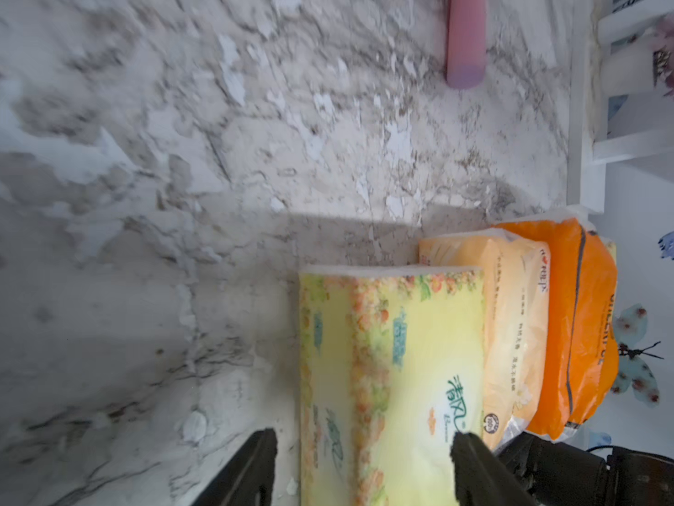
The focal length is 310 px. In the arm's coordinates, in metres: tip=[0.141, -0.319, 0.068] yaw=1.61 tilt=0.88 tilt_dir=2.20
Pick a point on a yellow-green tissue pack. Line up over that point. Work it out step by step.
Yellow-green tissue pack: at (395, 396)
Where the gripper would land: (270, 391)
Error right in the picture ≈ 0.024 m
Error up in the picture ≈ 0.005 m
Picture right, in the arm's axes = (cos(yaw), sin(yaw)) = (cos(1.61), sin(1.61)) = (-0.039, 0.999)
Picture up, in the arm's axes = (-sin(yaw), cos(yaw)) = (-0.999, -0.039)
Move = error right * picture right + error up * picture up = 0.024 * (-0.039, 0.999) + 0.005 * (-0.999, -0.039) = (-0.006, 0.024) m
New position = tip + move = (0.141, -0.319) + (-0.006, 0.024) = (0.135, -0.295) m
Length of the move = sqrt((-0.006)^2 + 0.024^2) = 0.025 m
Lined up to begin with (within 0.02 m)? 0.025 >= 0.02, so no
